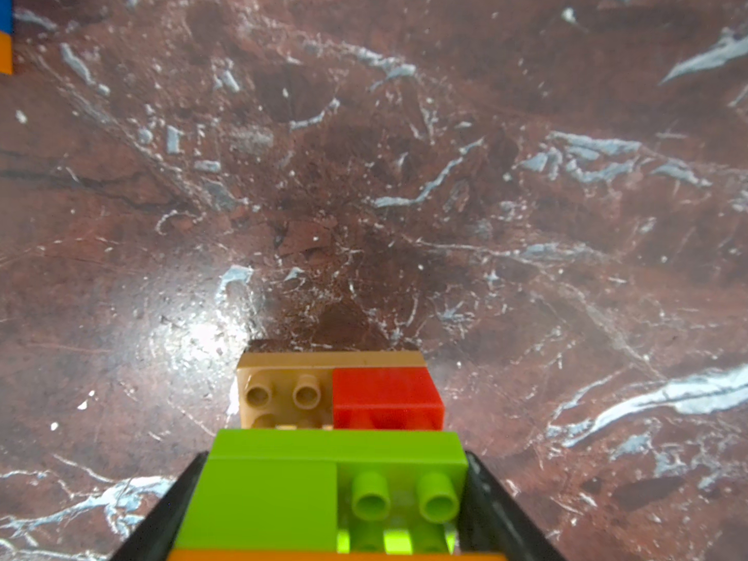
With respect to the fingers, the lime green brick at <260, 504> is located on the left.
